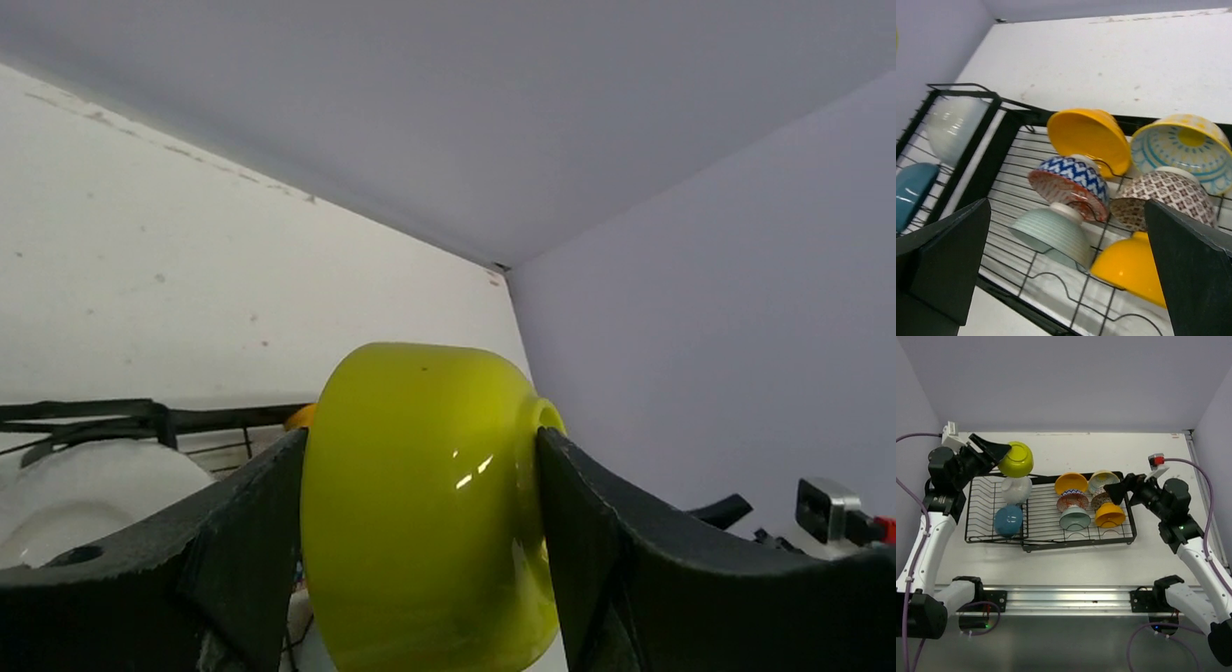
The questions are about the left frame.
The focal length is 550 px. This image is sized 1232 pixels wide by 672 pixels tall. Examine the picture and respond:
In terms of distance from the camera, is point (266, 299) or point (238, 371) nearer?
point (238, 371)

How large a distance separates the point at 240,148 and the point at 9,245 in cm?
27.0

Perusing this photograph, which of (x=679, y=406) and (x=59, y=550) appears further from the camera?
(x=679, y=406)

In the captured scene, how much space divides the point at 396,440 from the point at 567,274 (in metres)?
0.921

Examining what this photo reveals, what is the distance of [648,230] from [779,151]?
21.9cm

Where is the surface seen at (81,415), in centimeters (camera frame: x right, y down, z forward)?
(-18.4, 3.6, 26.5)

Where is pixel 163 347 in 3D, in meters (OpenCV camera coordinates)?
(-0.239, 0.006, 0.441)

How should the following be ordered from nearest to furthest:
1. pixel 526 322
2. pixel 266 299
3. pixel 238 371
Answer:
pixel 238 371
pixel 266 299
pixel 526 322

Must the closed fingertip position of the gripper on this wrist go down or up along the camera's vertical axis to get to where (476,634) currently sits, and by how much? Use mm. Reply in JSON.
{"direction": "down", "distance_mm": 42}

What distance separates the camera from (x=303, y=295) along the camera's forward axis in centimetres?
58.6

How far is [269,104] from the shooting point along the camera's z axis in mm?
558

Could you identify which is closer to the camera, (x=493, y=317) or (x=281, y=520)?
(x=281, y=520)

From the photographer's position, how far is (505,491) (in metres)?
0.128

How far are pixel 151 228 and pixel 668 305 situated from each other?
0.747 metres

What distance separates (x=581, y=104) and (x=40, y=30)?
54.4cm

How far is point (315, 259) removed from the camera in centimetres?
62.4

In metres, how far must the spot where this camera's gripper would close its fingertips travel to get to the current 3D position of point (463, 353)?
0.024

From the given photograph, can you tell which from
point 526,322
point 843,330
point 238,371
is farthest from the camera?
point 526,322

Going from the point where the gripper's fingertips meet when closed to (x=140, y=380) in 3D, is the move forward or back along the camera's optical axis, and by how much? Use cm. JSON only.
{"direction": "forward", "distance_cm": 26.9}

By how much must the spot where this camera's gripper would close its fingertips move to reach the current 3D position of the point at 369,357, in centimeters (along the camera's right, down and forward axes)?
(-1.6, -2.0, 0.3)

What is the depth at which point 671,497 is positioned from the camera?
0.852 m

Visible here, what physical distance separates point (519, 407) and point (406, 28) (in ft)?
1.594

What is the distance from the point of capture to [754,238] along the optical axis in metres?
0.831

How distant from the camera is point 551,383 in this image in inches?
39.32

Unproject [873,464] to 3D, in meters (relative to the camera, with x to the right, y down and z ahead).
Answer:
(0.550, 0.163, 0.711)

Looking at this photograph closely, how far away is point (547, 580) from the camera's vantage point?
13.7 centimetres

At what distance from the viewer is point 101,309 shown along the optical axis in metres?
0.413
